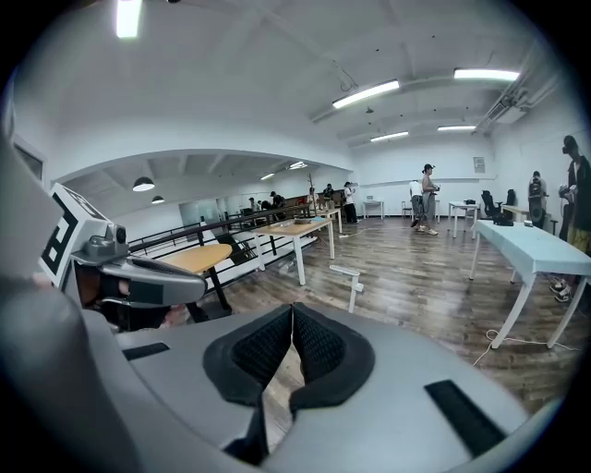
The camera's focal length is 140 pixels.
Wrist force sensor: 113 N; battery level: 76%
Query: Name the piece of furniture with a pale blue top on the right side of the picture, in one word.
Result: Table
Query: hey which is further back, the surface at column 203, row 249 or the surface at column 323, row 254
Result: the surface at column 323, row 254
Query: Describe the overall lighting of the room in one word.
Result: Bright
Query: Which object has the greater depth, the surface at column 333, row 231 or the surface at column 211, row 191?
Result: the surface at column 211, row 191
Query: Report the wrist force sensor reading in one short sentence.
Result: The wrist force sensor reads 113 N.
Query: Need the closer of the surface at column 249, row 275 and the surface at column 355, row 142 to the camera.
Result: the surface at column 249, row 275
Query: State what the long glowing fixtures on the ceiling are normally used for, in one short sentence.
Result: They are used to light up the room.
Query: Farther one, the surface at column 314, row 114 or the point located at column 355, row 281?
Result: the surface at column 314, row 114
